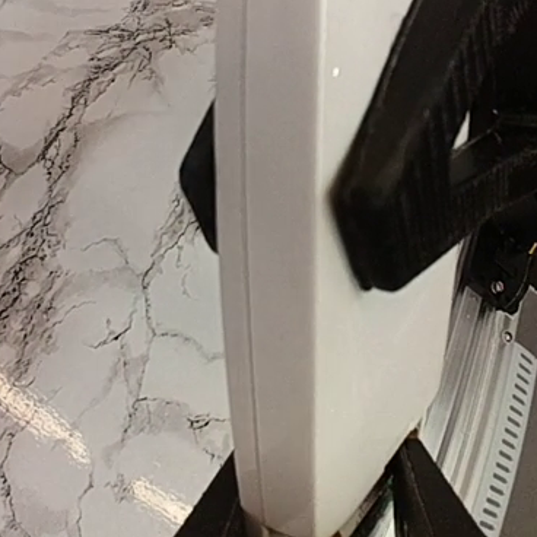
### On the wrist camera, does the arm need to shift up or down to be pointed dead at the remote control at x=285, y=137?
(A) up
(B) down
A

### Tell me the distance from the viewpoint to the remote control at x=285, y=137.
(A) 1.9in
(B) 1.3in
A

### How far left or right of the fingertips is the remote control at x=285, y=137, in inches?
left 0.2in

